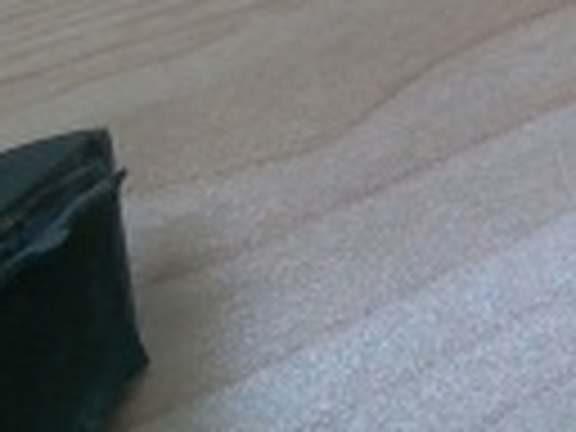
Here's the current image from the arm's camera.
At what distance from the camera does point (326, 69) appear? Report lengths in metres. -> About 0.111m
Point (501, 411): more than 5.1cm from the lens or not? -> Yes
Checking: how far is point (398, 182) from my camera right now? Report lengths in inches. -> About 4.1in
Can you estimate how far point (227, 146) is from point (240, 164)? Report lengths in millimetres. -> About 3mm
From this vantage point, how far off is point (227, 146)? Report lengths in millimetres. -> About 110mm
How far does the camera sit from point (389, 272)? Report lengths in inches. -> About 4.0in
